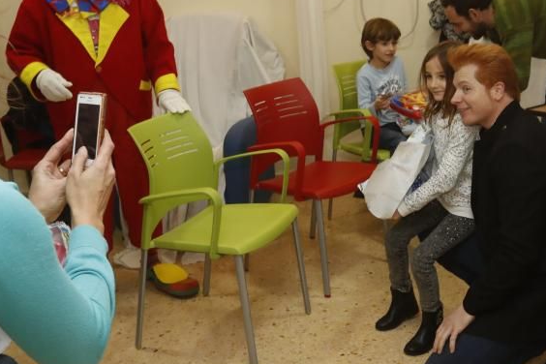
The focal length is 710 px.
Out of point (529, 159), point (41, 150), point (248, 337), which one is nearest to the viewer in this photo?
point (529, 159)

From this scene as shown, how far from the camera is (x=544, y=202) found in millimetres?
1945

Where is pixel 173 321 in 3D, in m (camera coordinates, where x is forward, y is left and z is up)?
(2.92, 0.38, -0.54)

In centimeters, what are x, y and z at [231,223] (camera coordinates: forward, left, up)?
(271, 14, -15)

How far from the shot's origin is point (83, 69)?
2.97 metres

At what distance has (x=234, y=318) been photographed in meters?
2.90

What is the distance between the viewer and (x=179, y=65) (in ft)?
13.8

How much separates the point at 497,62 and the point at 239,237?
3.52ft

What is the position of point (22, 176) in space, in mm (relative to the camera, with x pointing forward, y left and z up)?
(4565, 1483, 42)

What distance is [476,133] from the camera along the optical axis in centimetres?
226

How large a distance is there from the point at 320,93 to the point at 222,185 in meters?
0.83

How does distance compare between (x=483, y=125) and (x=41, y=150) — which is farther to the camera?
(x=41, y=150)

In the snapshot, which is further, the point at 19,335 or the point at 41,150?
the point at 41,150

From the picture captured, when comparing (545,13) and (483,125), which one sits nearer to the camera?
(483,125)

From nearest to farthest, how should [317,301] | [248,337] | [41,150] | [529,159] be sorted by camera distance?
[529,159] < [248,337] < [317,301] < [41,150]

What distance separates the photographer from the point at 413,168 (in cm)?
246

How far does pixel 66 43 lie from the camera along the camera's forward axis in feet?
9.66

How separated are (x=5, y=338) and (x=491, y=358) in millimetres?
1395

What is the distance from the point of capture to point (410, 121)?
338cm

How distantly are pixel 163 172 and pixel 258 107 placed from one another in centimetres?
65

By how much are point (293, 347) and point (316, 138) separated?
3.50 ft

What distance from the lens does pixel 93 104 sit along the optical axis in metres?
1.40

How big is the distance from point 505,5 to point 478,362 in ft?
5.06
